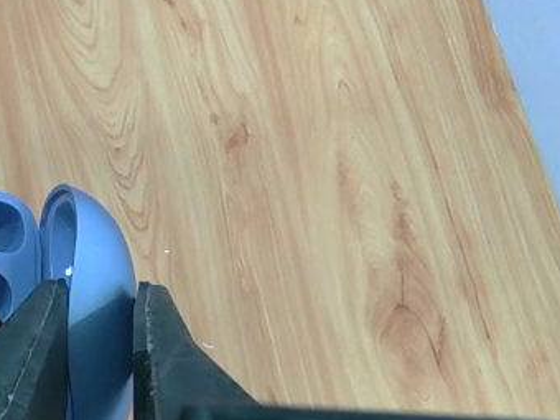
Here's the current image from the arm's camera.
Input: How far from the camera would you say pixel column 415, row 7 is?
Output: 59.6 cm
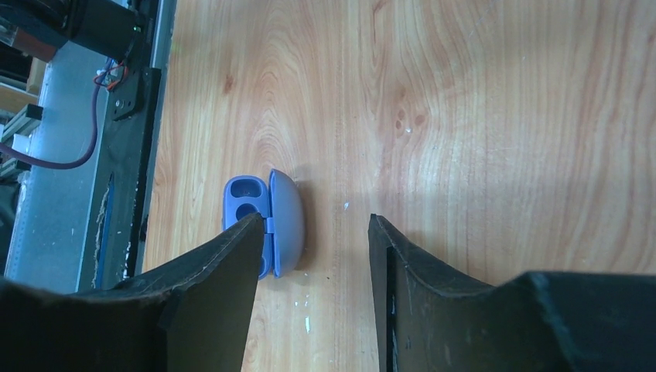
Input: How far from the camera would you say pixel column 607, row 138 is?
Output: 11.8 cm
